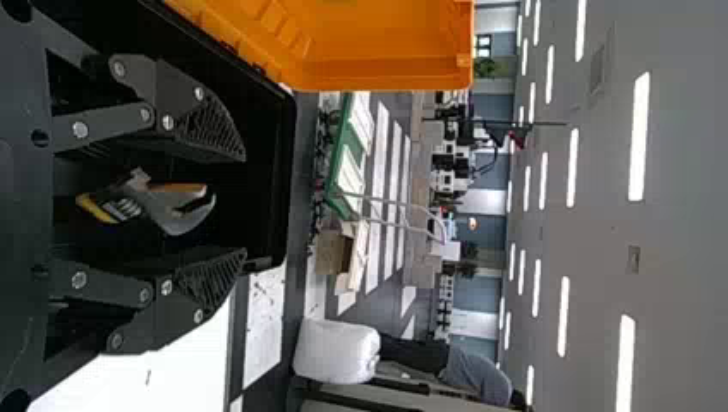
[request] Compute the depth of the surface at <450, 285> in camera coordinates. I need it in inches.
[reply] The depth is 487.8 inches.
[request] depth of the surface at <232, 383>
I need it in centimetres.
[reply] Approximately 185.0 centimetres.
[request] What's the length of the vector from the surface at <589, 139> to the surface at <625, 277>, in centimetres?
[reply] Straight line: 237.5 centimetres.
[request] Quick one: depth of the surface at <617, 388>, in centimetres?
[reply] Estimated at 381.5 centimetres.
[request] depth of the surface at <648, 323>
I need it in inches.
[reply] 132.2 inches, roughly.
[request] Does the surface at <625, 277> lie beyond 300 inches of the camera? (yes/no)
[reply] No.
